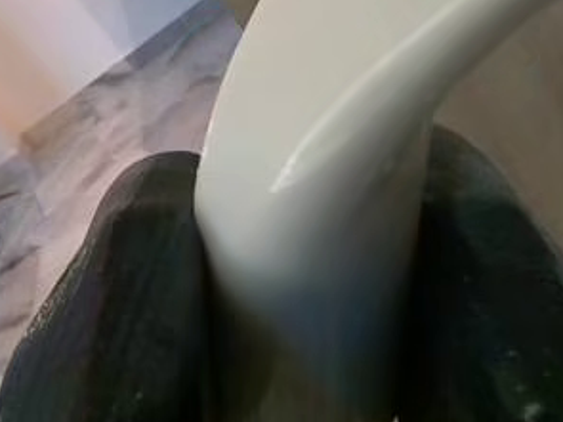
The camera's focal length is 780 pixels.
Input: Find the depth of the surface at [359, 380].
Output: 76 mm
Input: Compute the depth of the surface at [325, 251] in camera coordinates.
Output: 65 mm
Input: From this vantage point, how far off is the surface at [344, 266]?
Output: 66 mm
